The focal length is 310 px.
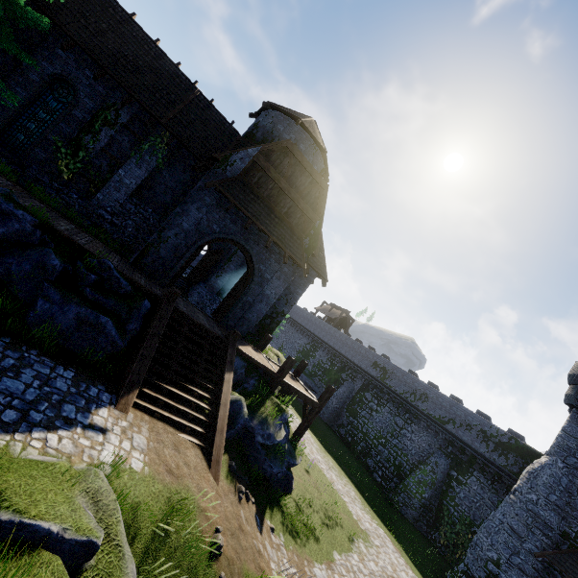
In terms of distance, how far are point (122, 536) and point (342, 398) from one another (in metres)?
35.2

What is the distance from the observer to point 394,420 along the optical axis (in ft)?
105

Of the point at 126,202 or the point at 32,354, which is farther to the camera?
the point at 126,202

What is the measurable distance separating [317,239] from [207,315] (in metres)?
6.81

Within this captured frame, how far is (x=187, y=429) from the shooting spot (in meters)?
8.98

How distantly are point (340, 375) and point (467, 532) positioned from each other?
20103 mm

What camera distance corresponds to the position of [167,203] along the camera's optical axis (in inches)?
619

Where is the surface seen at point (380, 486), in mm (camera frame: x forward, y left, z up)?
(29043, -8606, -18426)

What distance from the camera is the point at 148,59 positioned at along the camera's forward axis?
581 inches

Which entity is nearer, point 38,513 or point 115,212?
point 38,513

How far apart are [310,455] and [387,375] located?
16.7m

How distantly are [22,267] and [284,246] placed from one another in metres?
9.68

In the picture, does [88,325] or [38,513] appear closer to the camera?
[38,513]

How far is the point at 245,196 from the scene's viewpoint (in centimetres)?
1389

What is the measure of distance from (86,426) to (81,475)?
5.45 ft

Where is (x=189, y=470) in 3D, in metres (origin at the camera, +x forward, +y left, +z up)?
(7.77, 2.46, -4.50)

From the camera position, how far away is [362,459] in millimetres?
31839

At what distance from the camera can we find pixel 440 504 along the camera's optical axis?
2499cm

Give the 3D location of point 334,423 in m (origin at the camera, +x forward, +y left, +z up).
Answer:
(36.63, -5.42, -15.90)

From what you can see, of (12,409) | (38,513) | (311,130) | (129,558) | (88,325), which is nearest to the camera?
(38,513)

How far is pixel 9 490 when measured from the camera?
147 inches

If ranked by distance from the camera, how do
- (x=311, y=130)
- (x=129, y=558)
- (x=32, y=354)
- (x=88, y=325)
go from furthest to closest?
1. (x=311, y=130)
2. (x=88, y=325)
3. (x=32, y=354)
4. (x=129, y=558)

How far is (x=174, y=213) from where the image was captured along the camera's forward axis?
13.2m
